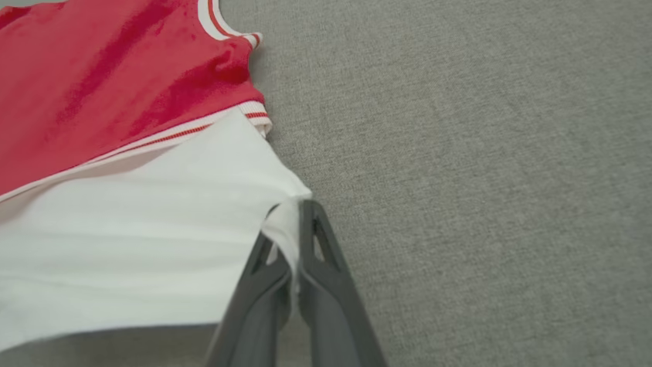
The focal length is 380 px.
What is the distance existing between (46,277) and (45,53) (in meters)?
0.177

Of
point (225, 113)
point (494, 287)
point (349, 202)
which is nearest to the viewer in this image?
point (494, 287)

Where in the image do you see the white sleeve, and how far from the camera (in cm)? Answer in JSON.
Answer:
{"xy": [120, 219], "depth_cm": 14.5}

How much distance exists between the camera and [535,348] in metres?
0.117

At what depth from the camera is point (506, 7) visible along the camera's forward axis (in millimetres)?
211

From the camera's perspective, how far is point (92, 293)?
0.129 m

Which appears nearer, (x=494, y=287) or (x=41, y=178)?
(x=494, y=287)

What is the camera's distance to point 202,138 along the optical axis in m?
0.160

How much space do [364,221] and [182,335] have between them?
0.253 ft

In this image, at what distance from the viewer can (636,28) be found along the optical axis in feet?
0.610

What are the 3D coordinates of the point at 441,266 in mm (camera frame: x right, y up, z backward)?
(39, -28, -134)

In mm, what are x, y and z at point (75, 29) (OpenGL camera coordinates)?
(-171, 105, -243)

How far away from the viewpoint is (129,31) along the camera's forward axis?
228 mm

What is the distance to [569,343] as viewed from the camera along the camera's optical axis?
0.117 meters

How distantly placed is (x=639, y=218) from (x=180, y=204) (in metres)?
0.160

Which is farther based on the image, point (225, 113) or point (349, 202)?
point (225, 113)

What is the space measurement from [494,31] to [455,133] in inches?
2.87

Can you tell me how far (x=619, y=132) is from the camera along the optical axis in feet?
0.496
